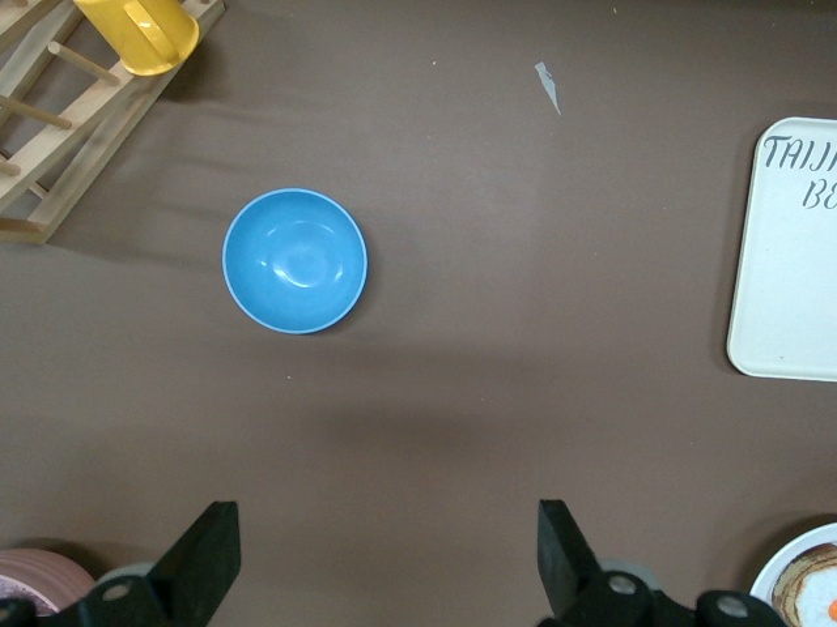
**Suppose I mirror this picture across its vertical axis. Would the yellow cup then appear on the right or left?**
right

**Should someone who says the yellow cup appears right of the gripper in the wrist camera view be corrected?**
yes

